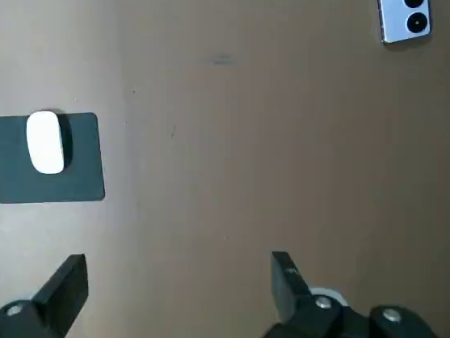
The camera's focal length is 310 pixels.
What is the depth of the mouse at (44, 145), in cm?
55.6
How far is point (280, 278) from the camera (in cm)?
11.9
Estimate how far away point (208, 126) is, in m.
0.556
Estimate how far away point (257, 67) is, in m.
0.538
